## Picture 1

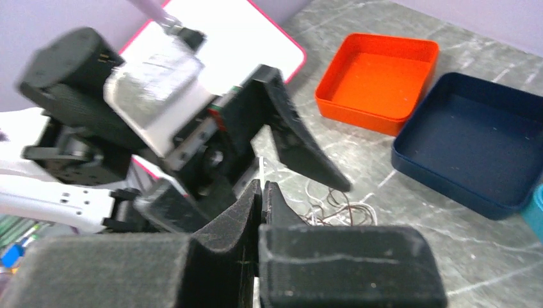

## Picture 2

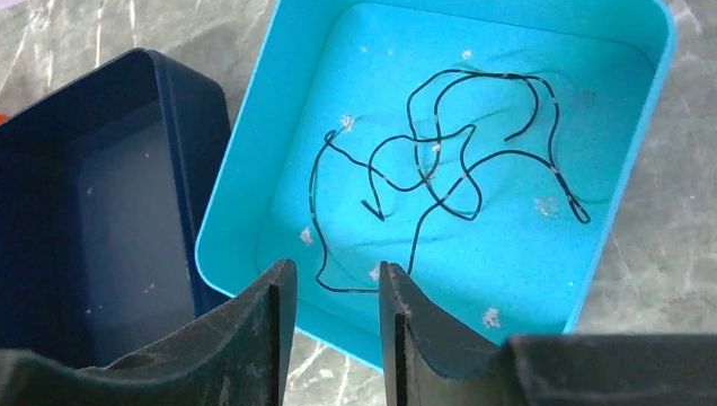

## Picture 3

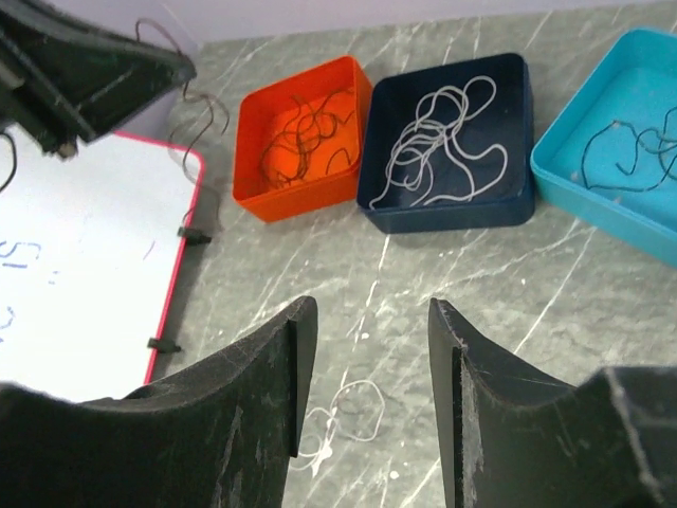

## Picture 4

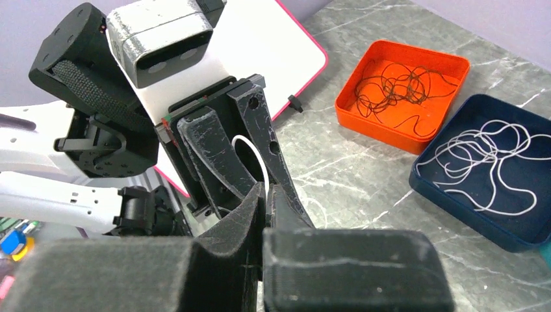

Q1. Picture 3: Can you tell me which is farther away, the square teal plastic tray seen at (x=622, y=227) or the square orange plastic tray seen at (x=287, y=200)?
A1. The square orange plastic tray.

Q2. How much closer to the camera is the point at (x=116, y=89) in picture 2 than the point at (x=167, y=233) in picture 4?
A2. 0.215 m.

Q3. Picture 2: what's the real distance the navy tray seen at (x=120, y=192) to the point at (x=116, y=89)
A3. 0.078 m.

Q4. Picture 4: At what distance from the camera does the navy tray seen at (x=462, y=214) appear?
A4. 0.414 m.

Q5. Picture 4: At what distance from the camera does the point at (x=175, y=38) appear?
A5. 0.126 m.

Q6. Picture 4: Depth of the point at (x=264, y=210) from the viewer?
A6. 0.109 m.

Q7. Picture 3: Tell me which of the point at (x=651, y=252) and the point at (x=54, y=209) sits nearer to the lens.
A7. The point at (x=651, y=252).

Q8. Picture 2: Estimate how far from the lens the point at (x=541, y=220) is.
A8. 0.244 m.

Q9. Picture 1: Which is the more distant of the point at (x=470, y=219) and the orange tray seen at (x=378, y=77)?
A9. The orange tray seen at (x=378, y=77).

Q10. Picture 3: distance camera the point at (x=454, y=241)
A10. 0.494 m.

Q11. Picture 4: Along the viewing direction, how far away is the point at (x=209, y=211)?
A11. 0.221 m.

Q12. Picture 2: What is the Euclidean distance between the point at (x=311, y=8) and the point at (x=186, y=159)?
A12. 0.111 m.

